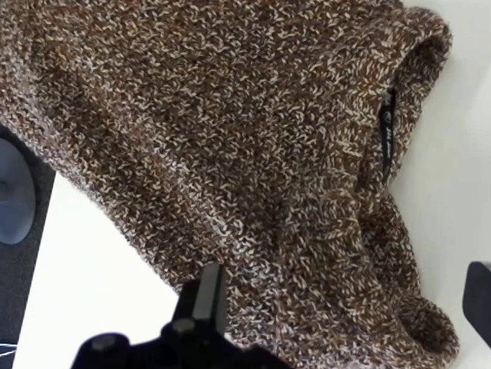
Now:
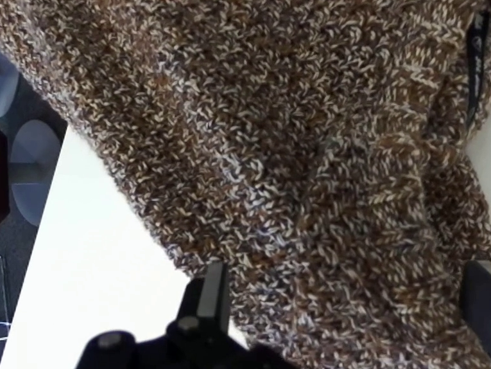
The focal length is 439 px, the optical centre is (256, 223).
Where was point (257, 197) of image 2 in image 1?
[241, 246]
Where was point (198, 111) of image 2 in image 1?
[189, 185]
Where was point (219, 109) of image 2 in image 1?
[206, 184]
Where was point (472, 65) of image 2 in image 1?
[384, 135]
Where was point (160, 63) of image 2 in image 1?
[155, 149]
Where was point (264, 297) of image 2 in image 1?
[253, 317]
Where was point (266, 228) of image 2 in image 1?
[250, 267]
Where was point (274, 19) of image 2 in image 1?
[238, 108]
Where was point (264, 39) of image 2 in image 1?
[232, 124]
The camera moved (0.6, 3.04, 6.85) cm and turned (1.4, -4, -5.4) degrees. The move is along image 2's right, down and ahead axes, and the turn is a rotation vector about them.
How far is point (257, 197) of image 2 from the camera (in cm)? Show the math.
Same point in image 1: (241, 246)
Lens distortion: small
Corrected for the turn = (241, 246) rotated by (-1.4, 4, 5.4) degrees = (269, 257)
Disparity in y = 257 − 197 = 60 px
Pixels from centre = 257 − 223 = 34 px
Depth = (focal length × move down − pixels from centre × move ahead) / disparity = (439 × 3.04 − 34 × 6.85) / 60 = (1334.56 − 232.9) / 60 = 1101.66 / 60 = 18.4 cm
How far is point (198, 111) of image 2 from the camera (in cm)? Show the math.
Same point in image 1: (189, 185)
Lens distortion: small
Corrected for the turn = (189, 185) rotated by (-1.4, 4, 5.4) degrees = (223, 191)
Disparity in y = 191 − 111 = 80 px
Pixels from centre = 191 − 223 = -32 px
Depth = (focal length × move down − pixels from centre × move ahead) / disparity = (439 × 3.04 − (-32) × 6.85) / 80 = (1334.56 − (-219.2)) / 80 = 1553.76 / 80 = 19.4 cm
